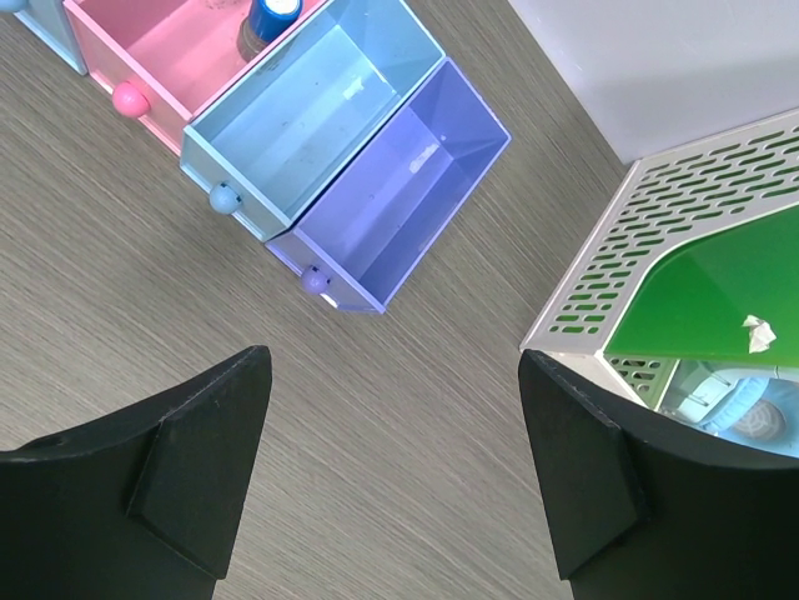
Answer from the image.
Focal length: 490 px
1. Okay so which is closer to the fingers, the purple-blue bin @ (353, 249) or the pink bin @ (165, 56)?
the purple-blue bin
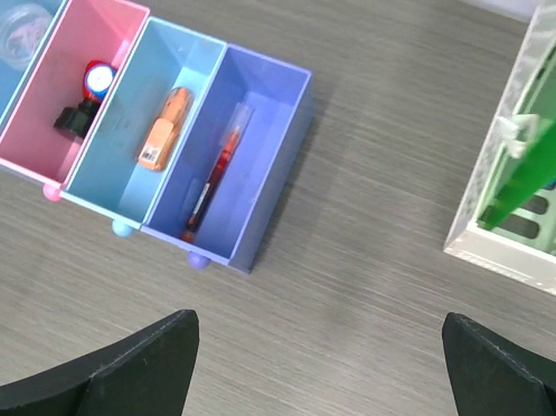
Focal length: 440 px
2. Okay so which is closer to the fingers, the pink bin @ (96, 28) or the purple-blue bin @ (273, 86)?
the purple-blue bin
